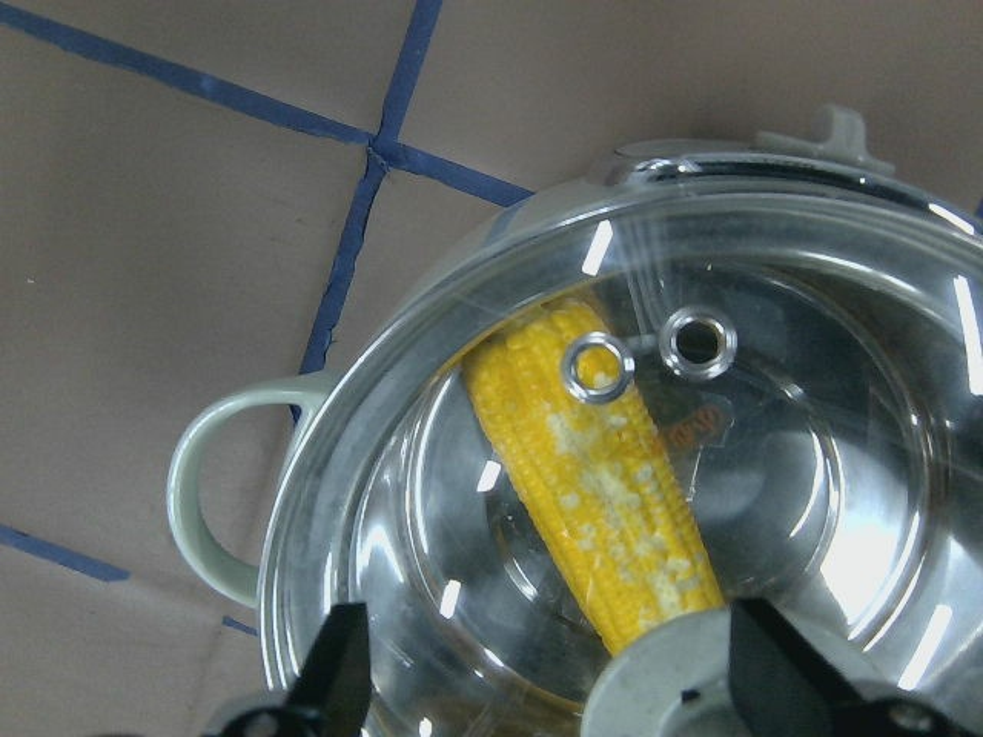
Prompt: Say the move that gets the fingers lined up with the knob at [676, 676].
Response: Right by 2.6cm, down by 0.4cm

